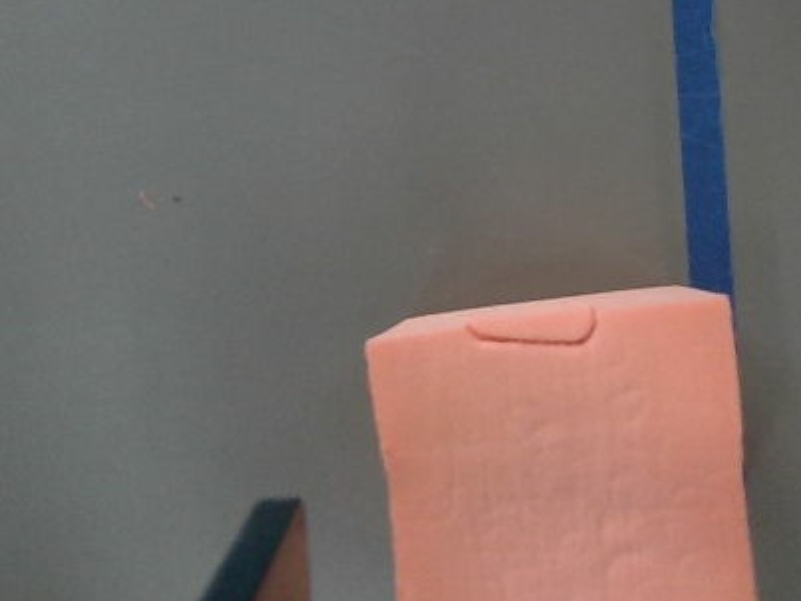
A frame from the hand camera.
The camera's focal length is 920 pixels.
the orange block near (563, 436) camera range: 15 cm
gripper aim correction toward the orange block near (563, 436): left 0 cm; up 2 cm
